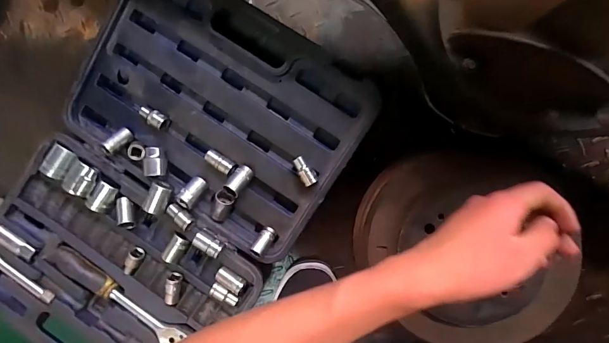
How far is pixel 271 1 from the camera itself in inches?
19.51

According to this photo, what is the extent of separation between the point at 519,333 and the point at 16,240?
2.219 ft

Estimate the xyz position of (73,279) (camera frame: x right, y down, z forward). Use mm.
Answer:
(-322, 150, 489)

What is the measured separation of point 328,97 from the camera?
1.510 ft

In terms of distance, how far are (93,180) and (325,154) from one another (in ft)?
1.04

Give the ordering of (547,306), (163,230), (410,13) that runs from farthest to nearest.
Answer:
(163,230) > (547,306) > (410,13)

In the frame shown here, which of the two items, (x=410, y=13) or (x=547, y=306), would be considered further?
(x=547, y=306)

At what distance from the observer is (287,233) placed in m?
0.47

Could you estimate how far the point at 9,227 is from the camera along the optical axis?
0.50 m

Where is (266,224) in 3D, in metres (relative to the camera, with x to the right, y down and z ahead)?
(-0.052, 0.072, 0.478)

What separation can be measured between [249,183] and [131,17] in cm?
28.2

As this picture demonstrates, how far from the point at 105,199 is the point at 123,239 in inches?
2.49

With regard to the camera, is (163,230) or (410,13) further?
(163,230)

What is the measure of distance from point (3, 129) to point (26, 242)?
7.98 inches

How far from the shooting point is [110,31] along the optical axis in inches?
19.11

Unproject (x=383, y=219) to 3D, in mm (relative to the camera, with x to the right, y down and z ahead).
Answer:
(97, 60, 432)

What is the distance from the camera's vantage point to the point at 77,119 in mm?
502

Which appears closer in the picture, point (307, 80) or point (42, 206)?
point (307, 80)

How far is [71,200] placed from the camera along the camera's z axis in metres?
0.51

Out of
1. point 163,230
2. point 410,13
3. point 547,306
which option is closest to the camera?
point 410,13

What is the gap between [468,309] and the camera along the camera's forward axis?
0.42 m

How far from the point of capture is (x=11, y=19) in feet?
1.79

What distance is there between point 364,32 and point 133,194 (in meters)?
0.39
